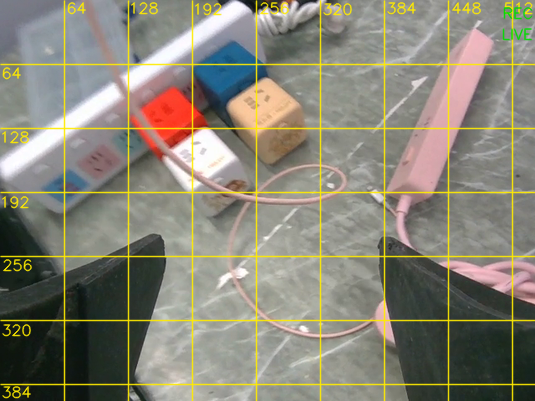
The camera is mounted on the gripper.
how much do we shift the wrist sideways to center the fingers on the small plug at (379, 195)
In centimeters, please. About 9.9 cm to the right, I think.
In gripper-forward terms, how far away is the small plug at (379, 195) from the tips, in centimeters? About 15.0 cm.
